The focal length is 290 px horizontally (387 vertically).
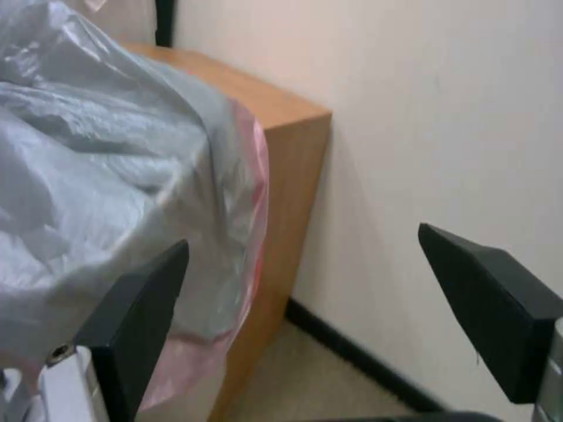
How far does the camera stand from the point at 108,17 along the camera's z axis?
598 mm

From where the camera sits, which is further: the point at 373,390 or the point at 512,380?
the point at 373,390

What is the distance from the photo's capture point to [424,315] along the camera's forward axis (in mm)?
630

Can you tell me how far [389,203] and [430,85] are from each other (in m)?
0.189

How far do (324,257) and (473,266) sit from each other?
626mm

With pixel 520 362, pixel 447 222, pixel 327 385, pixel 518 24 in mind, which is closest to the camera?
pixel 520 362

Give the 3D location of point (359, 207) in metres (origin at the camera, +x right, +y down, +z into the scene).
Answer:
(0.174, -0.009, 0.644)

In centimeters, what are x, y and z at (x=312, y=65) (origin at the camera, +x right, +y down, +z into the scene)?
(6.7, -24.0, 62.2)

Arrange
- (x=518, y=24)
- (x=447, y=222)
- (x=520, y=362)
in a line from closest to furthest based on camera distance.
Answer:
(x=520, y=362) < (x=518, y=24) < (x=447, y=222)

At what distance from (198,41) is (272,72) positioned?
0.740 feet

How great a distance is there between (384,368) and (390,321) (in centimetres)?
10.1

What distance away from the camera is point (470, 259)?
0.306 feet

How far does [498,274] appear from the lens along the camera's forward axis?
0.085m

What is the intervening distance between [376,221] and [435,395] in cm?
33.9

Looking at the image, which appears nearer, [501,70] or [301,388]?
[501,70]

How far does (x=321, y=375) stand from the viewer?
693 mm

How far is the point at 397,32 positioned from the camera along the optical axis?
1.769 ft

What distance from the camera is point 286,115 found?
1.549 ft

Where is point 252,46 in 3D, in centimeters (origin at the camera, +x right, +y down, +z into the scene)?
(-7.0, -29.4, 67.5)

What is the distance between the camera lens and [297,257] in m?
0.719

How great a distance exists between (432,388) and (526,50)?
0.545 meters

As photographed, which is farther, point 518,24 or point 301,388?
point 301,388

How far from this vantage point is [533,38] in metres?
0.457
